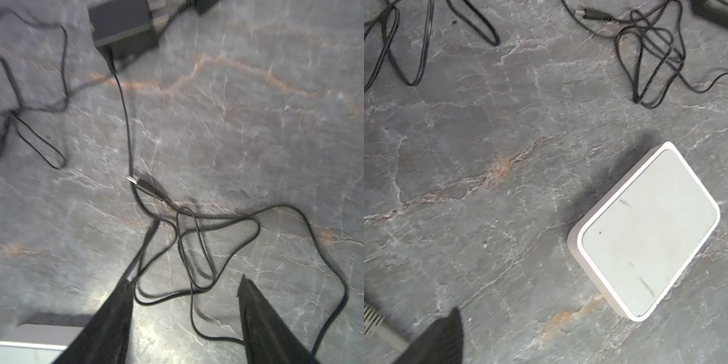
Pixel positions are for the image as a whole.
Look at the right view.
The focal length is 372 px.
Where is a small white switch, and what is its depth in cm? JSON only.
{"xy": [648, 229], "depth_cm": 25.7}
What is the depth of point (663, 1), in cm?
34.6
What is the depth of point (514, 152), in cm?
25.7
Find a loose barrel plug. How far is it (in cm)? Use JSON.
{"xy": [593, 13], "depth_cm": 31.1}
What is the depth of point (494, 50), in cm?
27.0
